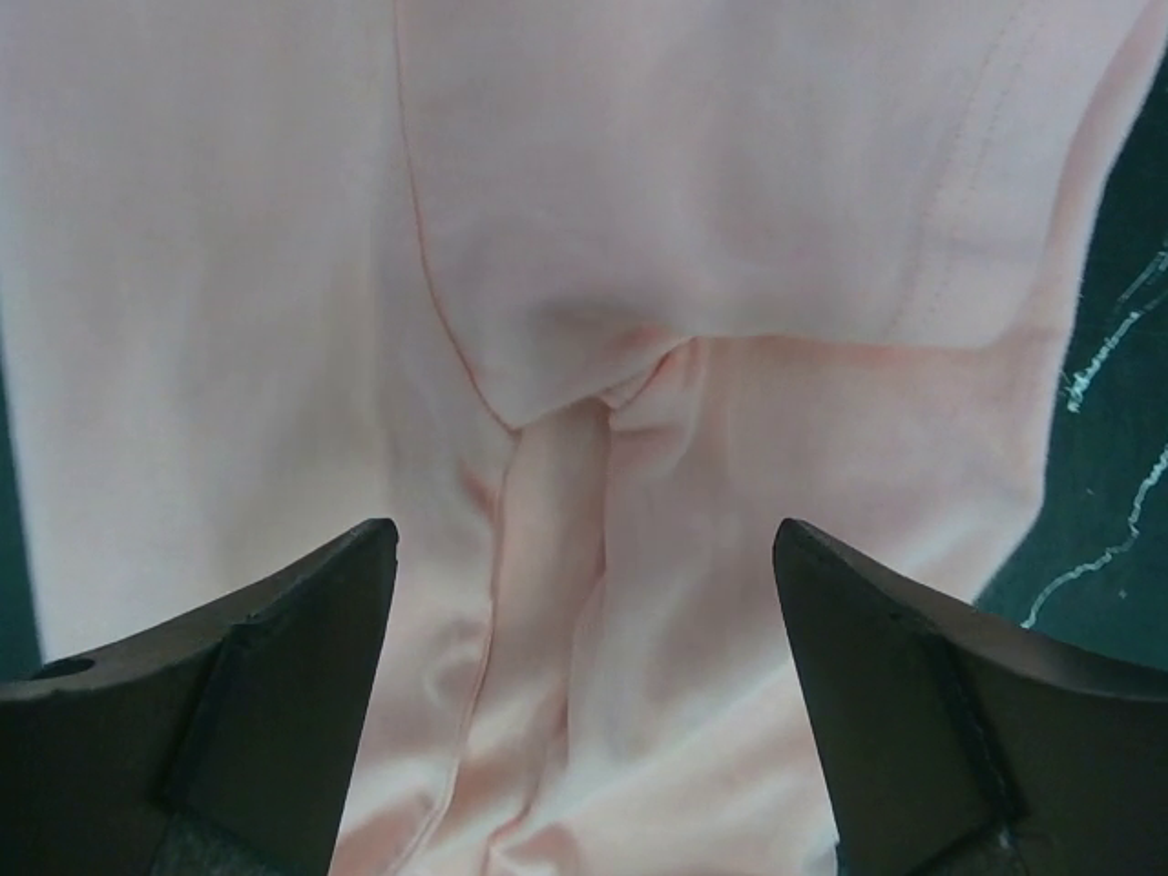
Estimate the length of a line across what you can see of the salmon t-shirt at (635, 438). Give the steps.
True size ≈ 24.6 cm
Opposite edges: (15, 438), (1046, 438)
Size in the image = 1046 − 15 = 1031 px
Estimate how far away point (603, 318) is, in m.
0.157
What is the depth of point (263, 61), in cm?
14.1
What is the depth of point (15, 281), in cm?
15.0
